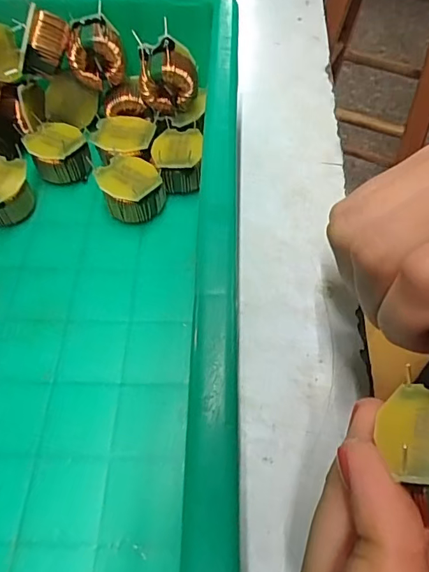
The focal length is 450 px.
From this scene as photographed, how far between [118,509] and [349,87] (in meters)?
1.630

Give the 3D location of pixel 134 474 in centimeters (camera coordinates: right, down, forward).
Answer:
(-2.8, 6.5, 15.3)

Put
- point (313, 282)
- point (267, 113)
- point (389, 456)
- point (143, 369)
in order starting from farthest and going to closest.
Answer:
point (267, 113) → point (313, 282) → point (143, 369) → point (389, 456)

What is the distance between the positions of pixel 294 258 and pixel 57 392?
0.117 metres

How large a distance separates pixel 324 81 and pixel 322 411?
0.710 ft

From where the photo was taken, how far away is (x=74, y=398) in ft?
0.557

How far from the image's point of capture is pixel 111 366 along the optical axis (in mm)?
177

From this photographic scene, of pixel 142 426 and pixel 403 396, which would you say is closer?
pixel 403 396

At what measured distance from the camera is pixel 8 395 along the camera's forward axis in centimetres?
17.0

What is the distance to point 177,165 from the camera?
21.3cm

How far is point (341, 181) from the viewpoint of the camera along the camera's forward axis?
23.5 cm

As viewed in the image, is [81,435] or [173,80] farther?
[173,80]

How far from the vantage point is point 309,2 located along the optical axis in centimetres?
34.8

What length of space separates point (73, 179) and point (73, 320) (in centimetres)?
8.2

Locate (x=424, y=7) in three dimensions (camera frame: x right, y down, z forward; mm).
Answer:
(825, -1091, 1851)

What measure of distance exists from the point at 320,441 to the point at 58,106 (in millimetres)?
214

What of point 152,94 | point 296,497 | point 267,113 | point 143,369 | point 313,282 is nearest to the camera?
point 296,497

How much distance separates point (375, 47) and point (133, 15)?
1.824 m

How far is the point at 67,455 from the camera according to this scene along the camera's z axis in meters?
0.158

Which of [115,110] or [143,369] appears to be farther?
[115,110]

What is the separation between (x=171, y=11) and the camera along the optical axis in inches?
8.99

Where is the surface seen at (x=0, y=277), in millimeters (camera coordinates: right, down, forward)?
(-97, -4, 203)

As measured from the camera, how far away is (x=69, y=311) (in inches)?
7.54
